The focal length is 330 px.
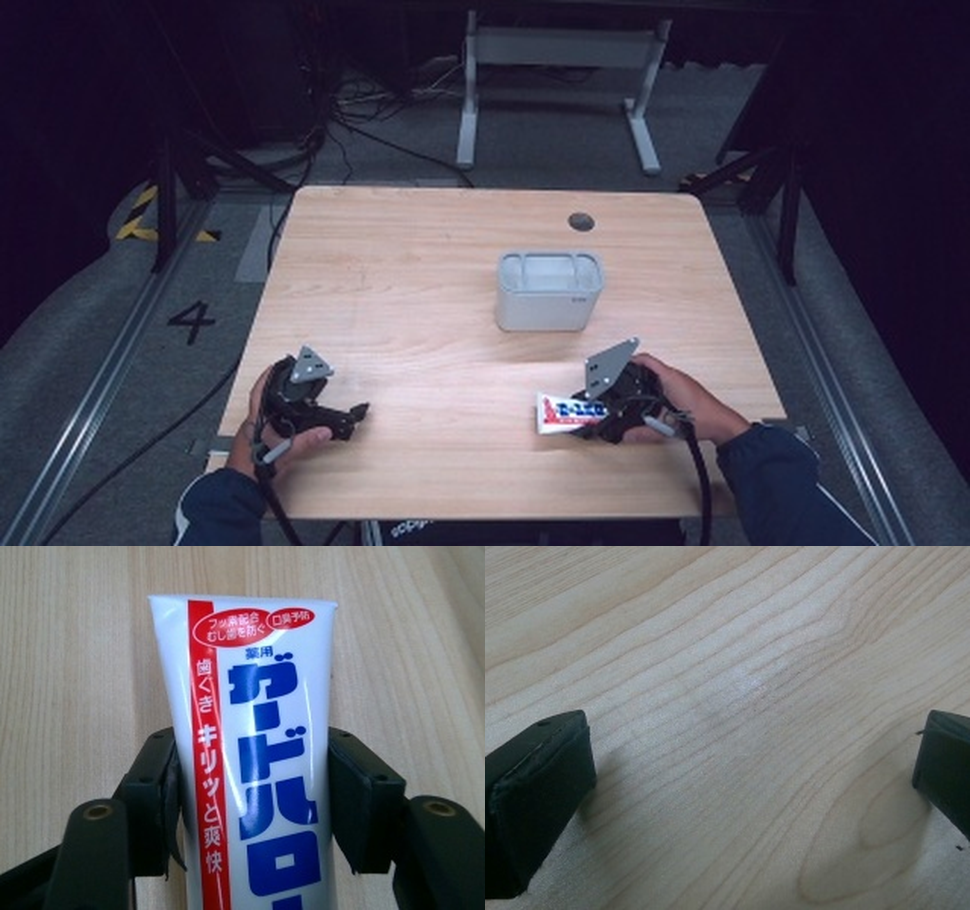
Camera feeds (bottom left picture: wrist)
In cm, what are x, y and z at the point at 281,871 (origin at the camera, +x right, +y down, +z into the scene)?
(0.9, 3.3, 7.7)

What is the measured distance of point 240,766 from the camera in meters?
0.077

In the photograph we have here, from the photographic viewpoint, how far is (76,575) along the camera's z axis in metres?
0.134

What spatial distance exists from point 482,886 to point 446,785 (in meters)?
0.087

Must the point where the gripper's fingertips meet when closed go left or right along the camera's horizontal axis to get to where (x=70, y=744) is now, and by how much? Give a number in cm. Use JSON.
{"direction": "left", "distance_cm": 6.6}

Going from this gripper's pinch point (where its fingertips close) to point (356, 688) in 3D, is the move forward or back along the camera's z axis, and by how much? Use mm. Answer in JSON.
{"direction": "forward", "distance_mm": 19}

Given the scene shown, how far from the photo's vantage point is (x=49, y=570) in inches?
5.26

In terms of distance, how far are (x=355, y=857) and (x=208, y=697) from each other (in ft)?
0.161

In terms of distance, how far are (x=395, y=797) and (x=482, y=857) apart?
1.7cm

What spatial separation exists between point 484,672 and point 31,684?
0.179m

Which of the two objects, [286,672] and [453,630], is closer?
[286,672]

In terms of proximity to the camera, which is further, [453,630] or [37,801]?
[453,630]

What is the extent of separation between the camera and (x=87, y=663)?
12.6 centimetres

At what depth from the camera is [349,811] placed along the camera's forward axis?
77 mm

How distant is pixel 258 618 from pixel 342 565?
0.091 metres

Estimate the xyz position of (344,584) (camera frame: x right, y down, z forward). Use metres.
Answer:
(0.043, -0.061, 0.142)

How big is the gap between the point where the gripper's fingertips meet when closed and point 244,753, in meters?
0.036

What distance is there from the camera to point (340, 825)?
0.081 metres

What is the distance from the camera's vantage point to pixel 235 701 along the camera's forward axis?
0.077m

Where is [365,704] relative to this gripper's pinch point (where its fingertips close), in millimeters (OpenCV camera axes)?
(46, -16, 18)

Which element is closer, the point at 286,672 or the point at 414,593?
the point at 286,672

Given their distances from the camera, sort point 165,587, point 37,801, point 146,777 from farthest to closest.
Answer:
point 165,587
point 37,801
point 146,777

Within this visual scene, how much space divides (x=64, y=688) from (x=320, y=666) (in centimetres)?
9.7

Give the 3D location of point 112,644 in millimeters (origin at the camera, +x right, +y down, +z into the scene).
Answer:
(-52, -34, 128)

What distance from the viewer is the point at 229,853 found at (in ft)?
0.249

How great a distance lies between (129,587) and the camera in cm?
13.4

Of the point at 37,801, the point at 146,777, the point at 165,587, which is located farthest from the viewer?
the point at 165,587
